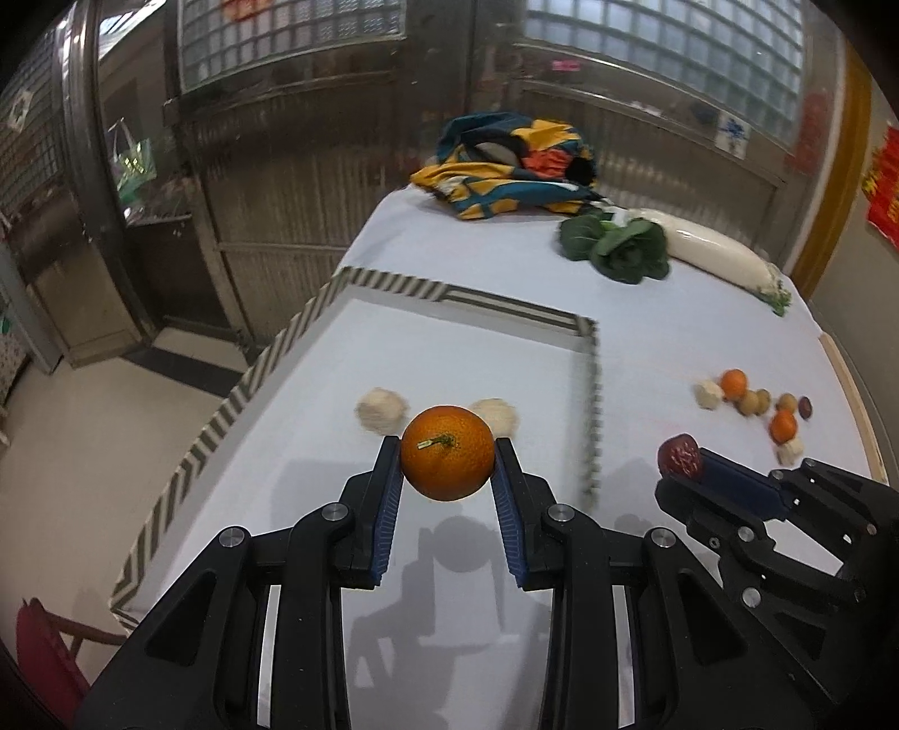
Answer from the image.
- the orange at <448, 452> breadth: 3 cm
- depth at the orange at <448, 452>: 10 cm
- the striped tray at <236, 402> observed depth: 20 cm
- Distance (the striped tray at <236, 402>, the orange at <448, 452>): 17 cm
